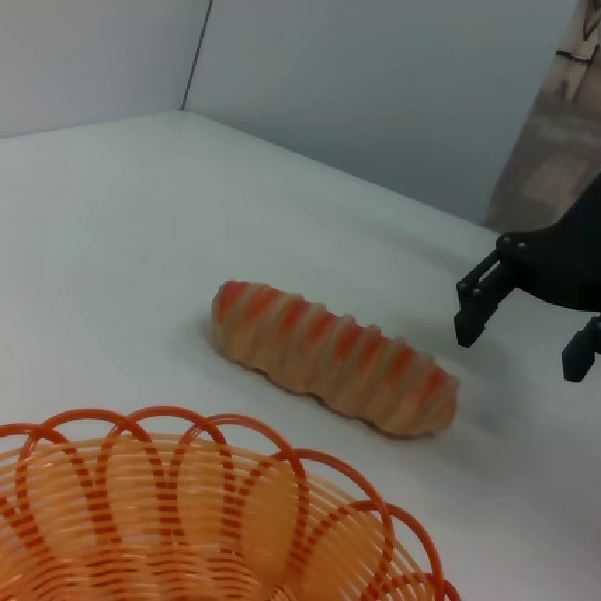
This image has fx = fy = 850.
1. The bread located at (336, 355), length end to end, in cm? Leave out the unit.
14.0
